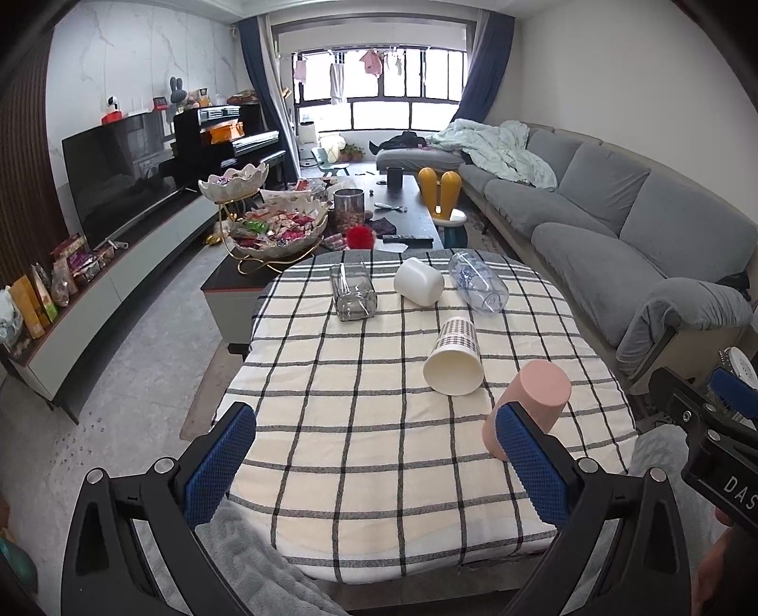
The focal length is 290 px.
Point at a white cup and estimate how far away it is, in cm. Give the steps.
Position in the image: (417, 281)
Endpoints: (397, 270), (440, 295)
Size in the image = √((440 − 397)² + (295 − 270)²) = 50 px
Physical size ≈ 8.2 cm
Distance = focal length × physical size / size in the image = 290 × 8.2 / 50 = 47.6 cm
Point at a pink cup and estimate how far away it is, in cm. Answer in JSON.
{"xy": [540, 385], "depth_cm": 23.5}
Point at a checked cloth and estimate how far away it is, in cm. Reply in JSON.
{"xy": [369, 475], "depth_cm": 27.8}
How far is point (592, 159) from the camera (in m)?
1.285
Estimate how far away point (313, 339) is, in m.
0.435
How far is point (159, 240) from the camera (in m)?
1.367
